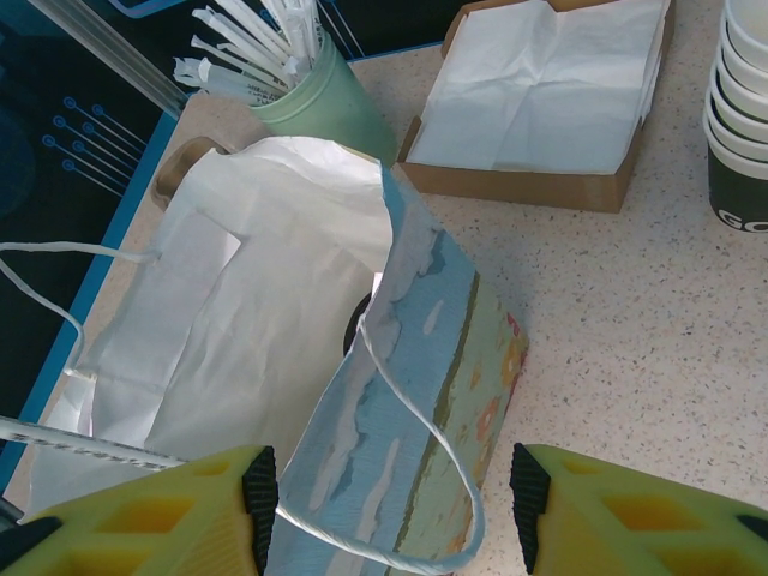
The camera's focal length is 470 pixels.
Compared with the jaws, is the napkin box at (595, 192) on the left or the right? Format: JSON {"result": "right"}
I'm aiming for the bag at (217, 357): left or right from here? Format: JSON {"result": "left"}
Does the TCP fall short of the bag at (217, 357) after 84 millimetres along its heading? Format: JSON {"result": true}
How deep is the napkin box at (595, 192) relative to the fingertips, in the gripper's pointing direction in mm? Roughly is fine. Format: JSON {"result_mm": 318}
